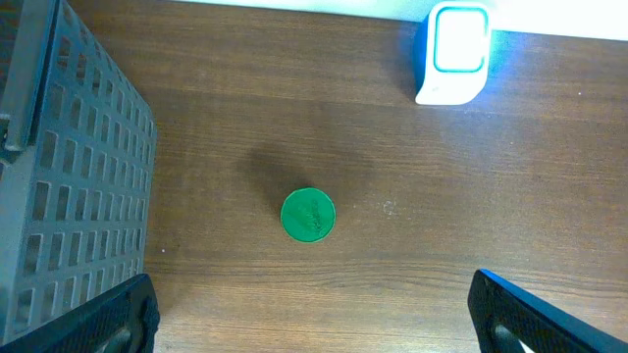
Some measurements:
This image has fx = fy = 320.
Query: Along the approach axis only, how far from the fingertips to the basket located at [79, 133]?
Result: About 6.7 in along the axis.
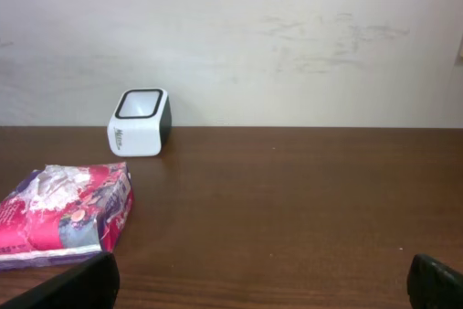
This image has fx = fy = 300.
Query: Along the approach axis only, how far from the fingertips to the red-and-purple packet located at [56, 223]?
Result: About 6.4 in along the axis.
